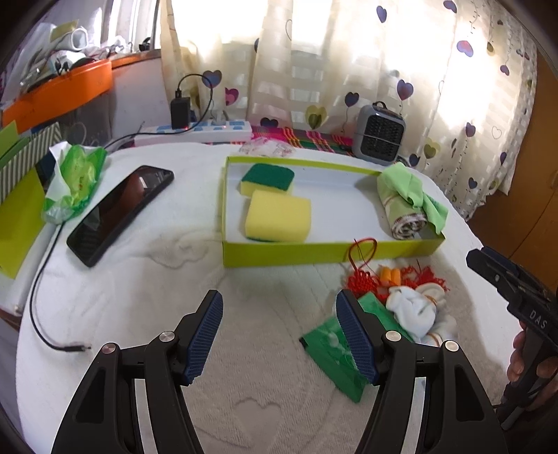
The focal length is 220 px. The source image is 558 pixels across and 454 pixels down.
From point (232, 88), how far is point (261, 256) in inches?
17.44

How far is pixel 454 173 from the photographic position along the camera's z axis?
694mm

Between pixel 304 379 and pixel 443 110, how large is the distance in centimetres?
78.9

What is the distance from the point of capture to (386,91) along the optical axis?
1.415 ft

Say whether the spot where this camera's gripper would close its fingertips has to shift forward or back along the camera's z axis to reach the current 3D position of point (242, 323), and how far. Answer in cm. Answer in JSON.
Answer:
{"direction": "forward", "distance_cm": 2.9}

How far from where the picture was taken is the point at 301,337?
6.13 inches

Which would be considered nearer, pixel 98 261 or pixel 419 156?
pixel 98 261

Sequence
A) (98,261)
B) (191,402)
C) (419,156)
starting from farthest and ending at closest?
(419,156) > (98,261) > (191,402)

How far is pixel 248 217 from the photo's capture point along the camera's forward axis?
191mm

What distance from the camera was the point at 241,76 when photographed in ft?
1.272

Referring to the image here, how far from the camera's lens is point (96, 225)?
18.2 centimetres

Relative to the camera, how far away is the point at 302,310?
0.175 meters

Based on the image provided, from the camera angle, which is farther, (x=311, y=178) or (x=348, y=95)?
(x=348, y=95)

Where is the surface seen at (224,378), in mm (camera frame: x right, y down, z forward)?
(-39, 100, 127)

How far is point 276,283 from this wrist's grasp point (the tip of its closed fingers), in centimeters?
5.9

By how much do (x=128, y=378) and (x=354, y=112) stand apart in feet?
2.039

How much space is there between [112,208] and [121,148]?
0.900 ft

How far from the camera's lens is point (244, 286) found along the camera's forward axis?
7.17 inches

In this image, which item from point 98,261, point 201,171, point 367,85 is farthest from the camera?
point 367,85

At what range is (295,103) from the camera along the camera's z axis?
0.452 meters

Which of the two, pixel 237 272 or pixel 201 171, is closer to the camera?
pixel 237 272

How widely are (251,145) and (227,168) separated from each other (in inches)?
4.31

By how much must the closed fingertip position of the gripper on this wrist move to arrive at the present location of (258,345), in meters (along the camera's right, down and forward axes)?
(-0.015, 0.047, 0.019)

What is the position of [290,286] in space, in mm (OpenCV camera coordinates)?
(11, 44, 189)

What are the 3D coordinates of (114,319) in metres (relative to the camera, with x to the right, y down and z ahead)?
(-0.140, 0.070, 0.134)

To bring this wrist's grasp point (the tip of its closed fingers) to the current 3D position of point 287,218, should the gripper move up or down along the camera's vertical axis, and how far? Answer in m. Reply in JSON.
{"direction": "up", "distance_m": 0.052}

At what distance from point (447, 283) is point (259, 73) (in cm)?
52.2
